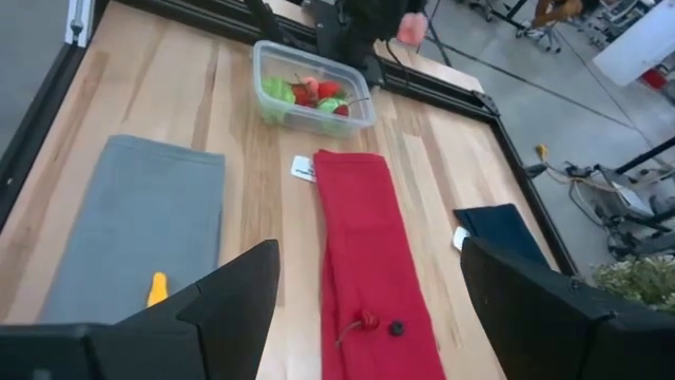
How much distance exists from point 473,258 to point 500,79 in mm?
3870

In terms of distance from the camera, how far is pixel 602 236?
8.497 feet

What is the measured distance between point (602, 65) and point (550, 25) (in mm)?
964

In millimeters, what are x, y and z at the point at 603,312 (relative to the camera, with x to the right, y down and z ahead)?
(47, 22, 60)

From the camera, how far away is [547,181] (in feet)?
8.839

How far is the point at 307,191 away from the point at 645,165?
4362 mm

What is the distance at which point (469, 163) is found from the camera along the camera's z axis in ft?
2.095

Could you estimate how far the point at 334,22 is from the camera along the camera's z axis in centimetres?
62.7

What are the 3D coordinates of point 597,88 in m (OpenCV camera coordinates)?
(3.773, -1.503, 4.931)

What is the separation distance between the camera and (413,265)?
427 mm

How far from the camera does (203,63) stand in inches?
18.34

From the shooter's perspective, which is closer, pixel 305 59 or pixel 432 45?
pixel 305 59

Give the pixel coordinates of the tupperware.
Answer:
[314, 100]

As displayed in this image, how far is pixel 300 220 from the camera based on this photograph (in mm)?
398

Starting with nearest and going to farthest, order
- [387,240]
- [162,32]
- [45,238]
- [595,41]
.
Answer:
[45,238]
[387,240]
[162,32]
[595,41]

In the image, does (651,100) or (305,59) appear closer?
(305,59)

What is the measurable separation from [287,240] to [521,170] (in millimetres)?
526

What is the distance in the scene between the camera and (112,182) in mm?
313
